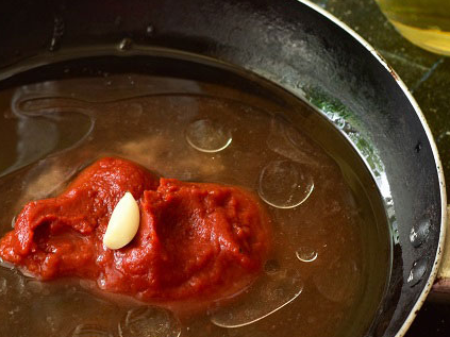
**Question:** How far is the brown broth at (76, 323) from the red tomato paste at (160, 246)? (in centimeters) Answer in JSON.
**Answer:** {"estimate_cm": 4.2}

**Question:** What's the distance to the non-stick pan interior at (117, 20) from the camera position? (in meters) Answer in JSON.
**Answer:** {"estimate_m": 0.565}

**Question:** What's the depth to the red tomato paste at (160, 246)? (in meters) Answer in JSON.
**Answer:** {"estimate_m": 0.474}

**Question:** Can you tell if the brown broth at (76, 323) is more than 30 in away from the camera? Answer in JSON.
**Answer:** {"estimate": false}

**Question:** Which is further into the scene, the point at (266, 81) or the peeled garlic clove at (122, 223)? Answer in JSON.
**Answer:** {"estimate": "point at (266, 81)"}

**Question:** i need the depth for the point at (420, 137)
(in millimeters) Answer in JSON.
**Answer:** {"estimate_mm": 504}

